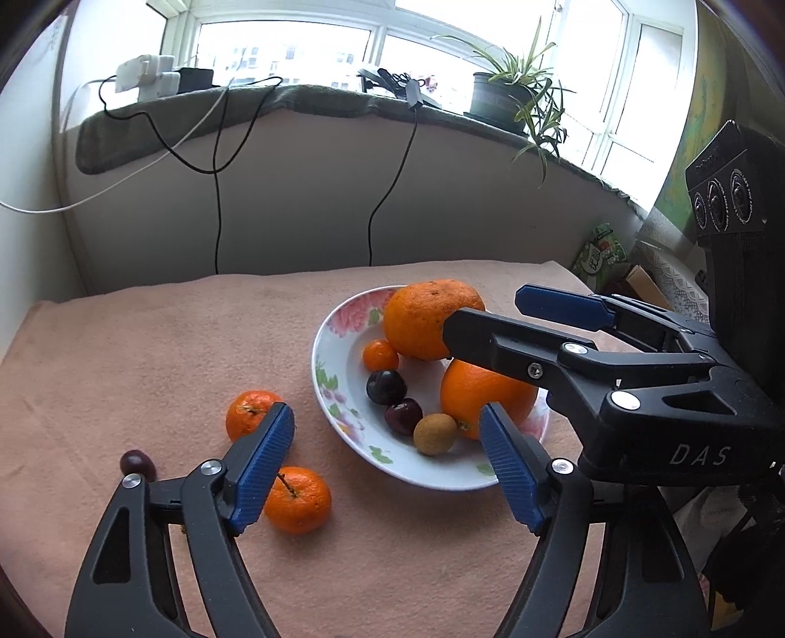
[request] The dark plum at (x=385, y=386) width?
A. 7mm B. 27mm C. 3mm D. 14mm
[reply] B.
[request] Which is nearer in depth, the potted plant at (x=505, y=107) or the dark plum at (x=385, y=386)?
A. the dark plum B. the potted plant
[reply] A.
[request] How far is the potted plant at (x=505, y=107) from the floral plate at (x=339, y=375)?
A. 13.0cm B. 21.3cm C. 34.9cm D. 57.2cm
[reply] D.
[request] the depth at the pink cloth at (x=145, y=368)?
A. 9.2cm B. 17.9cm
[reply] B.
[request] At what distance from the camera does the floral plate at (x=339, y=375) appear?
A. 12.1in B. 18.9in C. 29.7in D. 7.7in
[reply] D.
